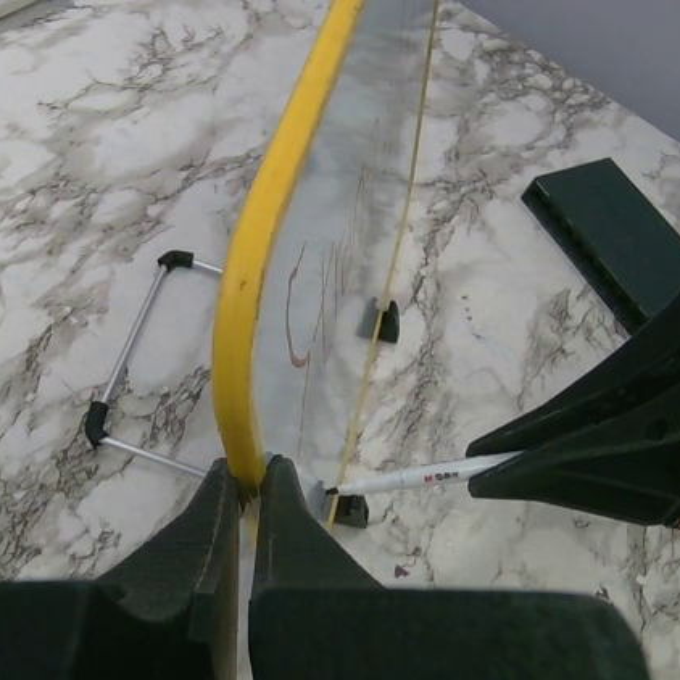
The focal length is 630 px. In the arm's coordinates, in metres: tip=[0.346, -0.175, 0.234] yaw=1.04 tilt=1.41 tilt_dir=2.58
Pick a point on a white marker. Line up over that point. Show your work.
White marker: pixel (456, 471)
Going straight down, the gripper lands at: (192, 636)
Error right in the picture ≈ 0.105 m
Error up in the picture ≈ 0.054 m
Picture right, in the arm's axes = (cos(yaw), sin(yaw)) = (cos(1.04), sin(1.04)) = (0.506, 0.862)
Picture up, in the arm's axes = (-sin(yaw), cos(yaw)) = (-0.862, 0.506)
Move = error right * picture right + error up * picture up = 0.105 * (0.506, 0.862) + 0.054 * (-0.862, 0.506) = (0.007, 0.118) m
Target = tip + move = (0.346, -0.175) + (0.007, 0.118) = (0.353, -0.057) m
Length of the move = sqrt(0.007^2 + 0.118^2) = 0.118 m
Lined up before the move (within 0.02 m)? 0.118 >= 0.02, so no
